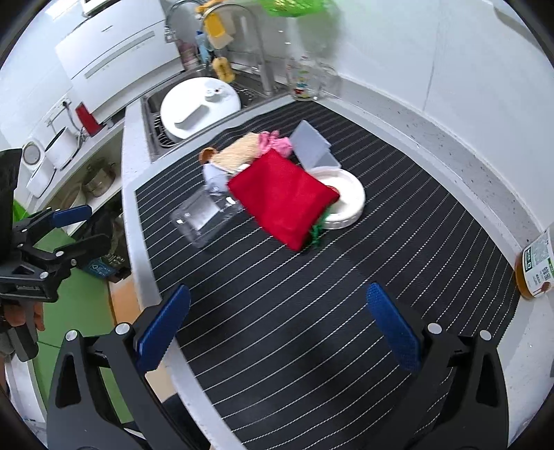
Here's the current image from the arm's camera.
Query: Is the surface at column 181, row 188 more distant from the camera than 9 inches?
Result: Yes
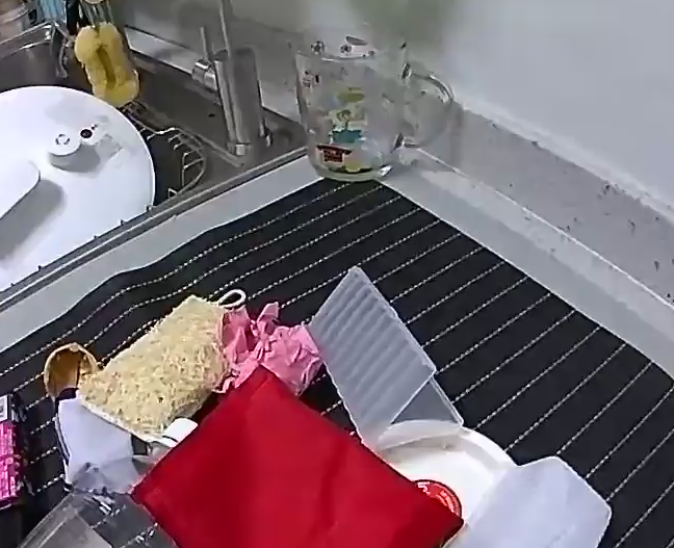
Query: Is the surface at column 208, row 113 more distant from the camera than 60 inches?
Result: No
